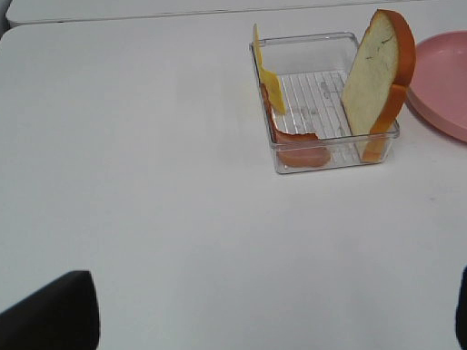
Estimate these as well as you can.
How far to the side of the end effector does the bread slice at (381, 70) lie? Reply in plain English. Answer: Probably 10.7 cm right.
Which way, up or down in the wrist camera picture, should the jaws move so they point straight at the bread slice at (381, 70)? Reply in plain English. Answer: The answer is up.
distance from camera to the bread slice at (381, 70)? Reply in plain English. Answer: It's roughly 44.2 cm from the lens.
